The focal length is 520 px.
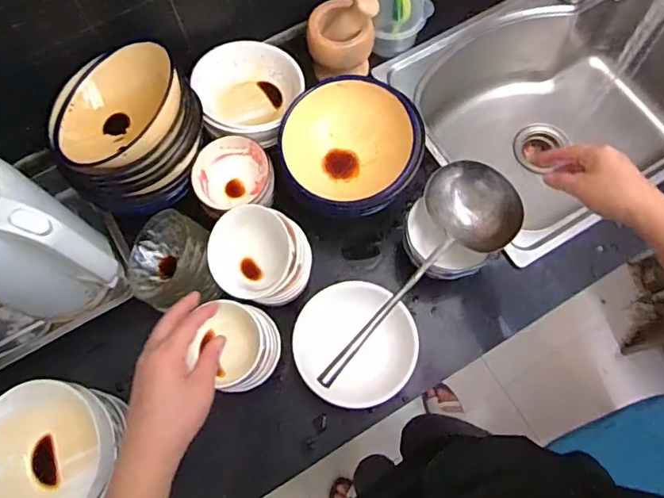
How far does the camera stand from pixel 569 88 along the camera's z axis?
1135mm

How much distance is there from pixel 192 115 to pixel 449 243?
38.7cm

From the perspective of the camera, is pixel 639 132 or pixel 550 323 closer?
pixel 639 132

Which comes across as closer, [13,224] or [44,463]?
[13,224]

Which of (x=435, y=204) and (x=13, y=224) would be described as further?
(x=435, y=204)

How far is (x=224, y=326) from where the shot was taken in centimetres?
66.9

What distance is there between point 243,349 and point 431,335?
27.2 cm

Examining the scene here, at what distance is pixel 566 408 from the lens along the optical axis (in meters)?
1.374

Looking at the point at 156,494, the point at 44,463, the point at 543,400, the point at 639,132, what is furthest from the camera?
the point at 543,400

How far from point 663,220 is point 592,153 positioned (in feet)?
0.329

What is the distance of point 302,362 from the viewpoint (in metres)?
0.689

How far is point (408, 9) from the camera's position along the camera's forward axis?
820 millimetres

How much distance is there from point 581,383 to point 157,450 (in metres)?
1.292

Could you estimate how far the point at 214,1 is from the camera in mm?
745

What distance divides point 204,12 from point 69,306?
1.537 ft

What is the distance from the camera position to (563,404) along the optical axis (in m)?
1.380

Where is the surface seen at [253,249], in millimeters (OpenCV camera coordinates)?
(-103, 1, 686)

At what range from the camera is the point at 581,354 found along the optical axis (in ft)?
4.629

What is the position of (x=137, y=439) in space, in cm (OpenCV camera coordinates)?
(-14.9, 14.6, 40.0)

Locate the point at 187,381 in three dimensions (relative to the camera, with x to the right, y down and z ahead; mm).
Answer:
(-119, 109, 430)

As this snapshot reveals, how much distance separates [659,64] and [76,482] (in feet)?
3.916

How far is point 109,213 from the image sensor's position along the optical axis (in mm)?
761

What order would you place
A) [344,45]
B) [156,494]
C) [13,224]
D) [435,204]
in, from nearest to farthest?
1. [156,494]
2. [13,224]
3. [435,204]
4. [344,45]
